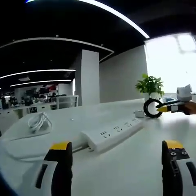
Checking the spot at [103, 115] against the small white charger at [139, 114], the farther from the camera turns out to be the spot at [103, 115].
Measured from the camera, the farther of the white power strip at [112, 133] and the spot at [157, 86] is the spot at [157, 86].
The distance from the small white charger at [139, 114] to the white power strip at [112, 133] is twenty-five centimetres.
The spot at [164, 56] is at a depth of one hundred sixty-two centimetres.
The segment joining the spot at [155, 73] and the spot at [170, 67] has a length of fifty centimetres.
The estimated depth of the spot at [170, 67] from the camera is one hundred fifty-one centimetres.
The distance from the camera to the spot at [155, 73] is one hundred ninety-two centimetres.
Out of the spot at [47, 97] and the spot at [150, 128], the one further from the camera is the spot at [47, 97].
